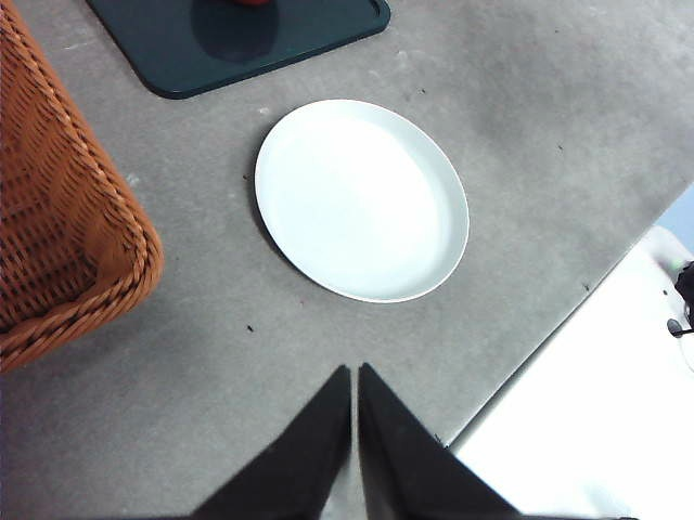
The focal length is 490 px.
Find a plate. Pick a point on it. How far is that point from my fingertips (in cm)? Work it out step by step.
Where the fingertips would meet: pixel (359, 378), depth ≈ 12.3 cm
Plate: pixel (360, 198), depth ≈ 41.9 cm
Ahead = object depth - fingertip depth = 41.9 - 12.3 = 29.6 cm
Right of the fingertips ≈ 0.4 cm
Down from the fingertips ≈ -8.2 cm
Straight-line distance = √(ahead² + right² + down²) = √(29.6² + 0.4² + (-8.2)²) = 30.7 cm
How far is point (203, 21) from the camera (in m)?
0.427
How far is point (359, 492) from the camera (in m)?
0.331
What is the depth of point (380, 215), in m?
0.419
